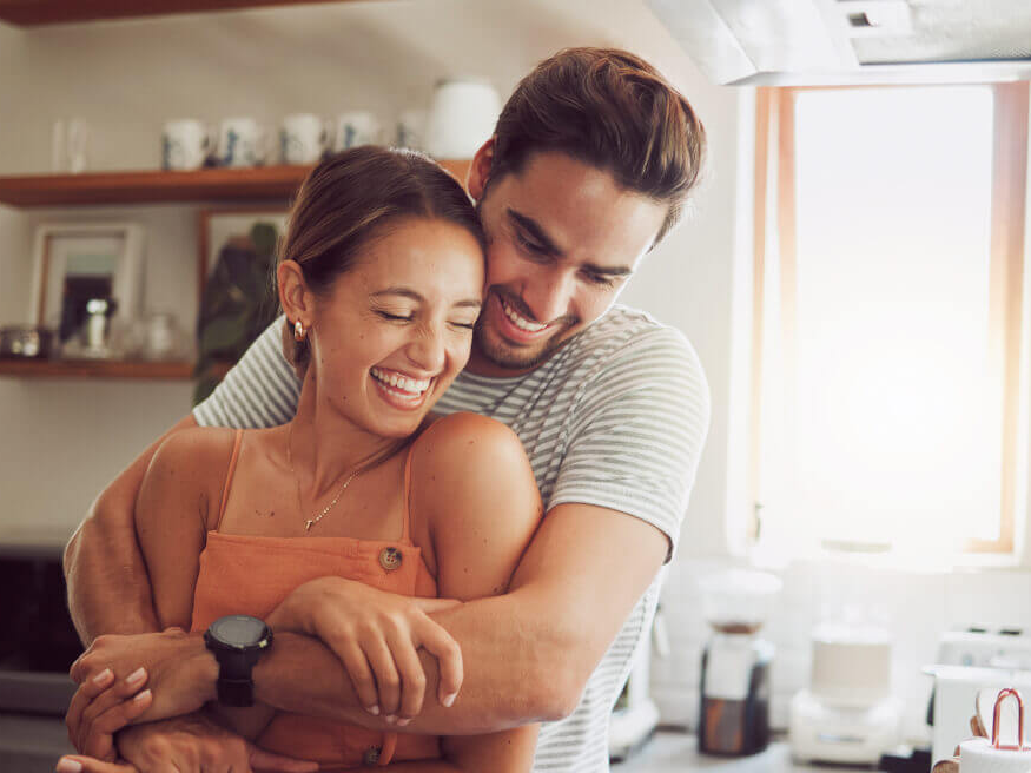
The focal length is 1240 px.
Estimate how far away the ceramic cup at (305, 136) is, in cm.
298.2
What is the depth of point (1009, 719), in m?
0.94
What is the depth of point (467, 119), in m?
2.77
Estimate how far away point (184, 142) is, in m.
3.03
